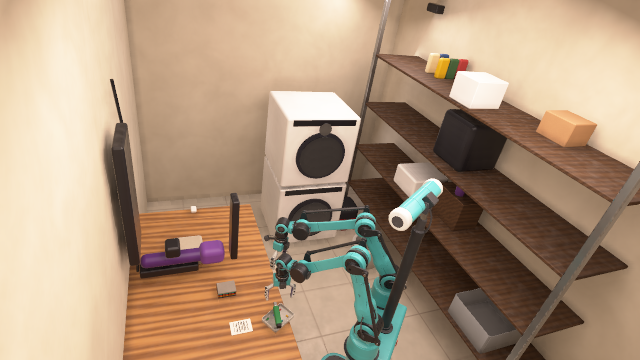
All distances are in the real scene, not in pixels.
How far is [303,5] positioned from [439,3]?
1193 millimetres

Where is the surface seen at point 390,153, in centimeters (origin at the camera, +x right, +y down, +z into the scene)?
(71.4, -26.8, 381.6)

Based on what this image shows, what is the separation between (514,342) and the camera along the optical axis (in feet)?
8.400

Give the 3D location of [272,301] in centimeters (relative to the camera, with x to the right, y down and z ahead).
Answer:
(-27.0, 69.0, 214.1)

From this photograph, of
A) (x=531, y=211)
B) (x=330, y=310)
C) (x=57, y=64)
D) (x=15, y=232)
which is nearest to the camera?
(x=15, y=232)

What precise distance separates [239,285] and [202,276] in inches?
8.94

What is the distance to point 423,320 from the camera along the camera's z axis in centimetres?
316.7

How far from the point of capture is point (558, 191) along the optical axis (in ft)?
7.721

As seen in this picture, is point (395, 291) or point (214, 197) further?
point (214, 197)

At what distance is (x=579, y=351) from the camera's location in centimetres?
229.3

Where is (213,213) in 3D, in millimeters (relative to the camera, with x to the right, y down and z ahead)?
(-770, 242, 2727)

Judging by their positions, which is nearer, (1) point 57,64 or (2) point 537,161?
(1) point 57,64

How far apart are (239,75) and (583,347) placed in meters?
3.341

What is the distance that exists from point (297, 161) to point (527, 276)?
1898mm

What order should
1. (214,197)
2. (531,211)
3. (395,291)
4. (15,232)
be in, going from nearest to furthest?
(15,232), (395,291), (531,211), (214,197)

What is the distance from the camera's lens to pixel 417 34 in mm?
3560

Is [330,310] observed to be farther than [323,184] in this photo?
No

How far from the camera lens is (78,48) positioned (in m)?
1.266

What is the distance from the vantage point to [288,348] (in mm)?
1908

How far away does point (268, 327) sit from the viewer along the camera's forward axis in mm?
1994

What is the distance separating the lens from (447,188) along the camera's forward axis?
2867 mm

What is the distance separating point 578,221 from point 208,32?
3110 mm

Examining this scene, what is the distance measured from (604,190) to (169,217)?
8.233ft
